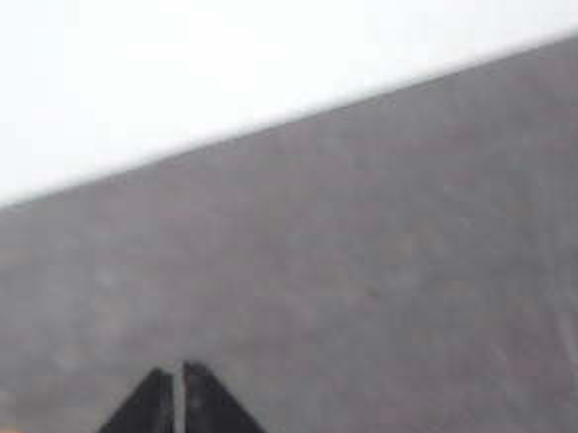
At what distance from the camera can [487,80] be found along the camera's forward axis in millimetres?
700

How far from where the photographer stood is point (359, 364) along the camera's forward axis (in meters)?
0.444

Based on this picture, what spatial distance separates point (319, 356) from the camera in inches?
17.98

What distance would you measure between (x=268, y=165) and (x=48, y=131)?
201 mm

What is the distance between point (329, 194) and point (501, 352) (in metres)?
0.209

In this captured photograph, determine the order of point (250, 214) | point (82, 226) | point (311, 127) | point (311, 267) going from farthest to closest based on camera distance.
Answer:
1. point (311, 127)
2. point (82, 226)
3. point (250, 214)
4. point (311, 267)

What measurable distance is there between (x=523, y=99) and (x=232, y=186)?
0.214 meters

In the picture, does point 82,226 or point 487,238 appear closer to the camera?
point 487,238

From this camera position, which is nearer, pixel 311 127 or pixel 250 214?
pixel 250 214

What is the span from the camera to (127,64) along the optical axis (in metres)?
0.715

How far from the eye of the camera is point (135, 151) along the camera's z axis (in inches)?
29.60

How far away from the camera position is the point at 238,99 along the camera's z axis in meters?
0.735

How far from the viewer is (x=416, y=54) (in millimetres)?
727

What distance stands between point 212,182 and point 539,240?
0.263m

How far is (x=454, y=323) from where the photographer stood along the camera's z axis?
0.453m

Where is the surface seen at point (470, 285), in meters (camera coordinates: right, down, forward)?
(0.092, 0.035, 0.476)

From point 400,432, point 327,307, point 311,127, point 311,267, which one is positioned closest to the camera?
point 400,432

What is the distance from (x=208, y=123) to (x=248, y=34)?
0.083m

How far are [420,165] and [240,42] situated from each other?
19.4 cm

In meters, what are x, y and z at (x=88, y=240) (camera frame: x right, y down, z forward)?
(-0.148, 0.018, 0.648)

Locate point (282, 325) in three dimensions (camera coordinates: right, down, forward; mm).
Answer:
(-4, 59, 489)

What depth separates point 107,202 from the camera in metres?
0.698

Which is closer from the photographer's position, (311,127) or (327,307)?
(327,307)
